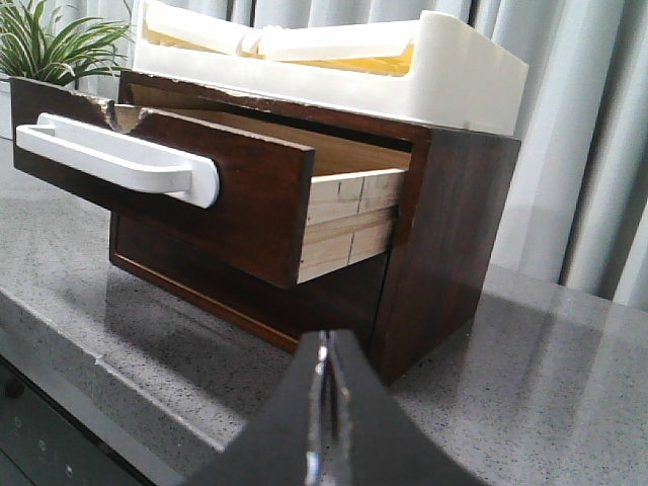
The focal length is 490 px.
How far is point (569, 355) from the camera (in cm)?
51.6
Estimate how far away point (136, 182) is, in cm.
29.4
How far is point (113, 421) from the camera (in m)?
0.362
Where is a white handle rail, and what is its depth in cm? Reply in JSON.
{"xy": [99, 152], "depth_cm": 31.9}
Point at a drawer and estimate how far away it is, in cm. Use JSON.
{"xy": [305, 207], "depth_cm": 27.3}
